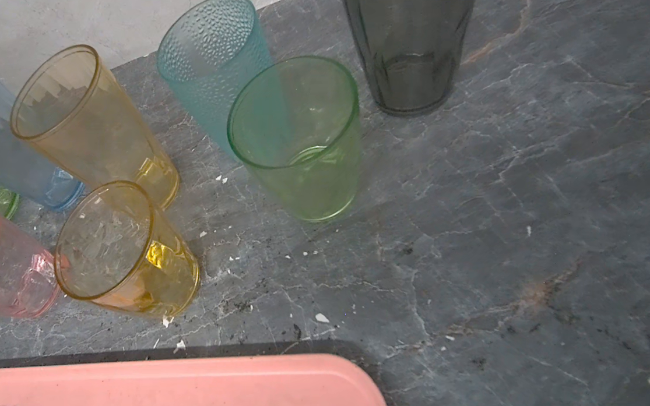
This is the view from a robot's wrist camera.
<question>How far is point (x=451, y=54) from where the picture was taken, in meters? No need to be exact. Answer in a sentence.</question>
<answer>Seen from the camera, point (x=451, y=54) lies at a depth of 0.29 metres.</answer>
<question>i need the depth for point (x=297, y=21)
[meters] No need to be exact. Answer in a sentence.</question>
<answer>The distance between the camera and point (x=297, y=21) comes out to 0.43 metres.</answer>
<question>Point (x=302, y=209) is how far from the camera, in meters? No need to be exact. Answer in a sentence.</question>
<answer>In this image, the depth of point (x=302, y=209) is roughly 0.29 metres.</answer>
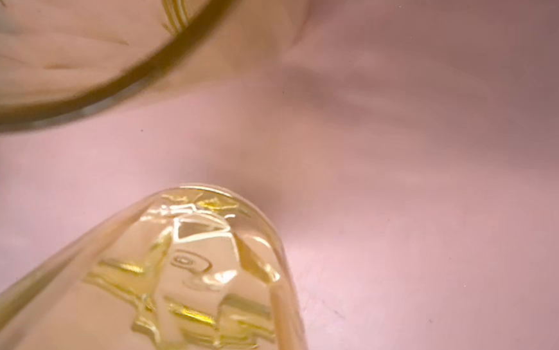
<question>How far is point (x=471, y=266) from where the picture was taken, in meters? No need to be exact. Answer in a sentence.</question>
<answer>Seen from the camera, point (x=471, y=266) lies at a depth of 0.19 metres.</answer>
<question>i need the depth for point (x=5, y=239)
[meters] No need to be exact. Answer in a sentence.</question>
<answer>The distance between the camera and point (x=5, y=239) comes out to 0.22 metres.</answer>
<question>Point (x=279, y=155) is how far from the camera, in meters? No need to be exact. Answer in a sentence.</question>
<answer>In this image, the depth of point (x=279, y=155) is roughly 0.19 metres.</answer>
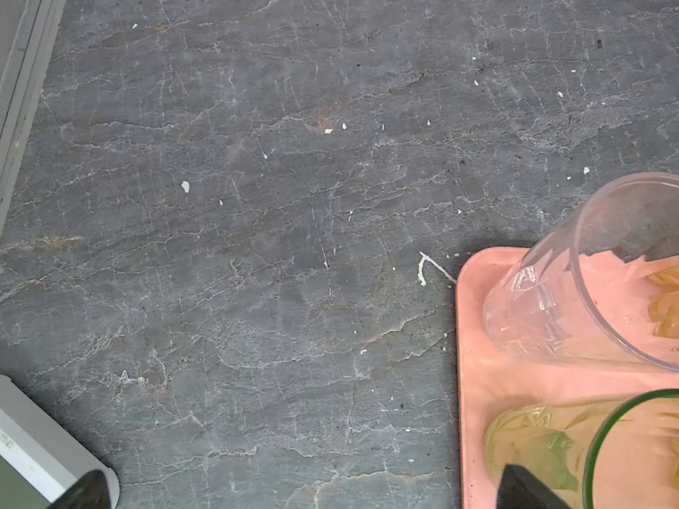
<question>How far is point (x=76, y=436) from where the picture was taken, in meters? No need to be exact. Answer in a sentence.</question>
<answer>Seen from the camera, point (x=76, y=436) lies at a depth of 0.29 metres.</answer>
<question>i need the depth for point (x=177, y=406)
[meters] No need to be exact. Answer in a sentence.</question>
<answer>The distance between the camera and point (x=177, y=406) comes out to 0.30 metres.</answer>
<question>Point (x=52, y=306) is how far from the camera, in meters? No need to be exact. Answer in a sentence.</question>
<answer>In this image, the depth of point (x=52, y=306) is roughly 0.31 metres.</answer>
